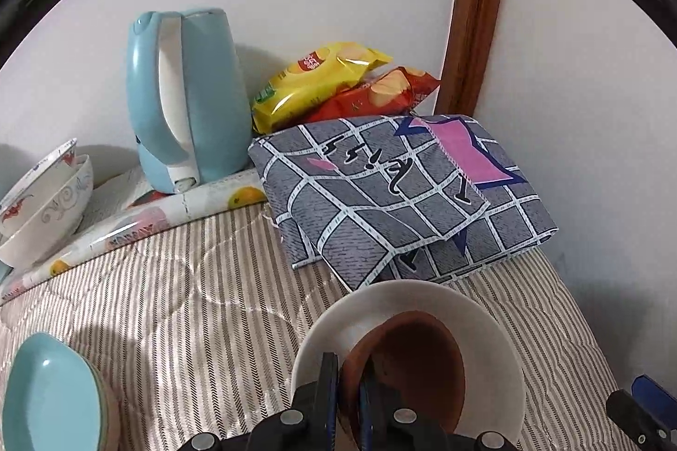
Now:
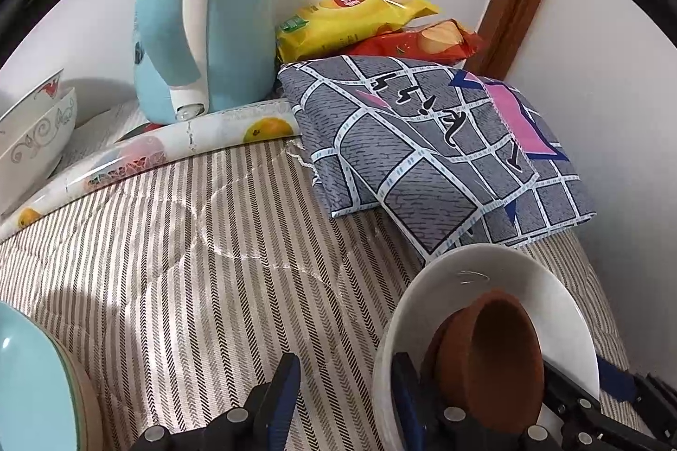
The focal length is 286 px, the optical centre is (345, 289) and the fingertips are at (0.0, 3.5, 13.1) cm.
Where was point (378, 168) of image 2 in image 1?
[315, 229]
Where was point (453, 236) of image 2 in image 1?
[369, 277]
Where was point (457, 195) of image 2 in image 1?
[372, 244]
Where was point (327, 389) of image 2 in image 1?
[283, 401]
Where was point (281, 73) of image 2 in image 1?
[250, 149]
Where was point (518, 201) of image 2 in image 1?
[467, 232]
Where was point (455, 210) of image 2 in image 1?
[370, 256]
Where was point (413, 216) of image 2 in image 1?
[340, 264]
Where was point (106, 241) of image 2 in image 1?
[125, 290]
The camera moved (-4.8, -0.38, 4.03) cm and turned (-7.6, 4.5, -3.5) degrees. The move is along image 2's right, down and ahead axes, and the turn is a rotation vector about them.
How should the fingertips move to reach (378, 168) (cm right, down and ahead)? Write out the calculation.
Same point in image 1: (315, 229)
Lens distortion: small
With the camera's turn undone = (315, 229) rotated by (7.6, -4.5, 3.5) degrees = (296, 185)
Parallax in x = 296 − 378 = -82 px
Pixels from centre = 296 − 345 = -49 px
Depth = (focal length × move right − pixels from centre × move ahead) ÷ parallax = (286 × (-4.8) − (-49) × 4.03) ÷ (-82) = (-1372.8 − (-197.47)) ÷ (-82) = -1175.33 ÷ (-82) = 14.3 cm
Right of the camera ≈ 1.8 cm
Down from the camera ≈ -6.5 cm
Offset = (right, down, depth) − fingertips = (1.8, -6.5, 14.3) − (0.0, 3.5, 13.1) = (1.8, -10.0, 1.2) cm
Is that point where the fingertips would close? no
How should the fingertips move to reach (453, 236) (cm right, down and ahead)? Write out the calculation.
Same point in image 1: (369, 277)
Lens distortion: small
With the camera's turn undone = (369, 277) rotated by (7.6, -4.5, 3.5) degrees = (349, 240)
Parallax in x = 349 − 453 = -104 px
Pixels from centre = 349 − 345 = 4 px
Depth = (focal length × move right − pixels from centre × move ahead) ÷ parallax = (286 × (-4.8) − 4 × 4.03) ÷ (-104) = (-1372.8 − 16.12) ÷ (-104) = -1388.92 ÷ (-104) = 13.4 cm
Right of the camera ≈ 5.4 cm
Down from the camera ≈ -2.7 cm
Offset = (right, down, depth) − fingertips = (5.4, -2.7, 13.4) − (0.0, 3.5, 13.1) = (5.4, -6.2, 0.3) cm
Is that point where the fingertips would close? no
